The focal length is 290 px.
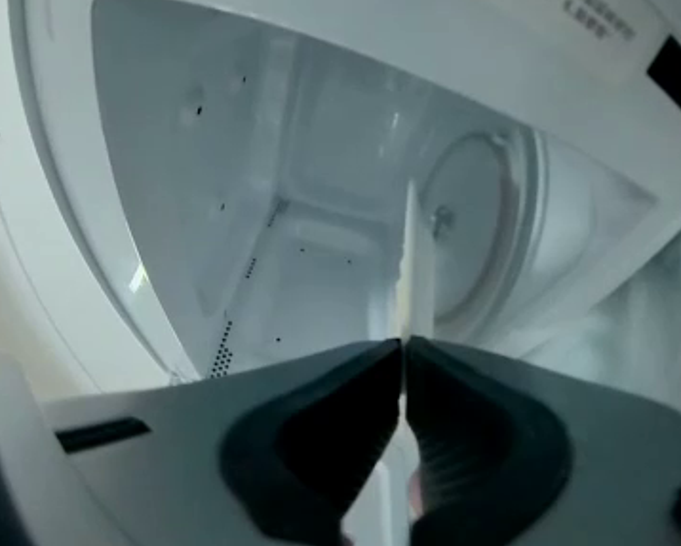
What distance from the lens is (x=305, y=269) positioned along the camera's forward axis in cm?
38.2

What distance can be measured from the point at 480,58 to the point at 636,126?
48mm

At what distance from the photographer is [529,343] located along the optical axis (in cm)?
14.6

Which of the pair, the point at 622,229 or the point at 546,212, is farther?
the point at 546,212

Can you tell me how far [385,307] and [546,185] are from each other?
25.3 cm

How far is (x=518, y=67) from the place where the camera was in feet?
0.131

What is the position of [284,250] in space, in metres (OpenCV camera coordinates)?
(-0.074, -0.029, 0.386)

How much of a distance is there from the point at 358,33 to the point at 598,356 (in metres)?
0.179

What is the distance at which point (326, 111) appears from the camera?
0.303 m

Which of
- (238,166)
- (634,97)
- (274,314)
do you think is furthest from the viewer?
(274,314)

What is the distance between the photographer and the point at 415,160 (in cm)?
32.5

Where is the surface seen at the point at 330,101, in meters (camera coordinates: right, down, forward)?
(-0.019, -0.191, 0.291)

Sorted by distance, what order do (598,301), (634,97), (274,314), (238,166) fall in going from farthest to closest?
(274,314), (238,166), (598,301), (634,97)

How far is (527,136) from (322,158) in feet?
0.933

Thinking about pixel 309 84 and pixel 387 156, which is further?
pixel 387 156

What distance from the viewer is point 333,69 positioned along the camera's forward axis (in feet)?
0.836

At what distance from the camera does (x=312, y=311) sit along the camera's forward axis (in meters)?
0.345

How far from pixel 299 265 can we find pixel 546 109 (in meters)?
0.352

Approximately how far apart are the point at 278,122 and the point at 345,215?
17.3cm

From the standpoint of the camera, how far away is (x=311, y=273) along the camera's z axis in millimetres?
382

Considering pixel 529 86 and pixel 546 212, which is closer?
pixel 529 86

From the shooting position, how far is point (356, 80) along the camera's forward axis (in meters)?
0.263

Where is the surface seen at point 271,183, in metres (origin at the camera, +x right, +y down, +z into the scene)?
(-0.092, -0.111, 0.363)
